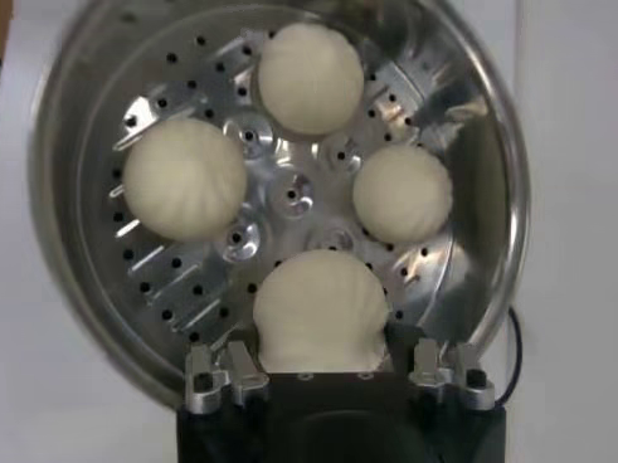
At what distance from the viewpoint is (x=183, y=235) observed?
247 mm

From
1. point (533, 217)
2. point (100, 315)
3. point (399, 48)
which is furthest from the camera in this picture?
point (533, 217)

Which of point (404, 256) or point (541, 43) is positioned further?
point (541, 43)

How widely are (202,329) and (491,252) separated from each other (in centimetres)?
19.8

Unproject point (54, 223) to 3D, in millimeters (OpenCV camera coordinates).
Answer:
(-118, -4, 191)

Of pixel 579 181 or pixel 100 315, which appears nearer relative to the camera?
pixel 100 315

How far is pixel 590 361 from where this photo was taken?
514mm

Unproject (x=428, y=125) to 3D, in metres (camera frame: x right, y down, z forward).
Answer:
(0.094, -0.083, 0.329)

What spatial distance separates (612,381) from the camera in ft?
1.698

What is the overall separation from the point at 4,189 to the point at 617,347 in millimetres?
712

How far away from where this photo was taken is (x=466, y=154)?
1.013 feet

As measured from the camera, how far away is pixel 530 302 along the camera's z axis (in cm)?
51.6

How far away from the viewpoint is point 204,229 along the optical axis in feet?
0.817

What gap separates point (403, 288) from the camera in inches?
12.59

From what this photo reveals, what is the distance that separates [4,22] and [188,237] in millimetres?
1156

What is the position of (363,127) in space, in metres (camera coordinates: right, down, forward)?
(0.042, -0.080, 0.324)

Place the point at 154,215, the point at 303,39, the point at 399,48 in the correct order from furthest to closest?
the point at 399,48, the point at 303,39, the point at 154,215

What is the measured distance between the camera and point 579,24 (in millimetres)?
561

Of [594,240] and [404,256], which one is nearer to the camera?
[404,256]

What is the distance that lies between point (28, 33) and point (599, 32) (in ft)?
2.281

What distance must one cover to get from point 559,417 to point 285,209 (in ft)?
1.466

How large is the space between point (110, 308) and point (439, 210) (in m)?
0.225

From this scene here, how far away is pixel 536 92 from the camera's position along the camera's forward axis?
0.539 metres
